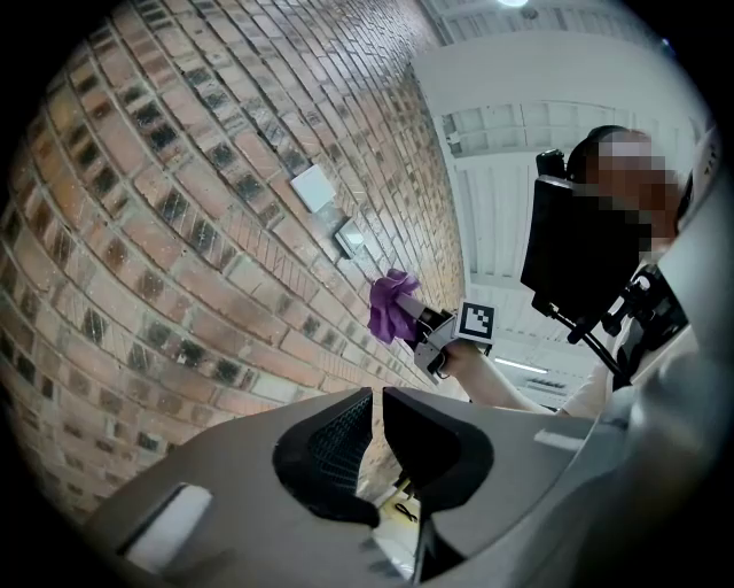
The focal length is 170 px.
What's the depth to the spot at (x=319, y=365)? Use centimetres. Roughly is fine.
46 cm
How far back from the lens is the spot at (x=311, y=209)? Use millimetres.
366 mm
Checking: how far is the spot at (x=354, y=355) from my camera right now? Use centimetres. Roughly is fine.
56 cm
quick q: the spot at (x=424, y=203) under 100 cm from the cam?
Yep
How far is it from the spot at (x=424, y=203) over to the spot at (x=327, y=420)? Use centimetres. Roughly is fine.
94 cm
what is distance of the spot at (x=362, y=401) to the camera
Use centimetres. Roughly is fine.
9 cm
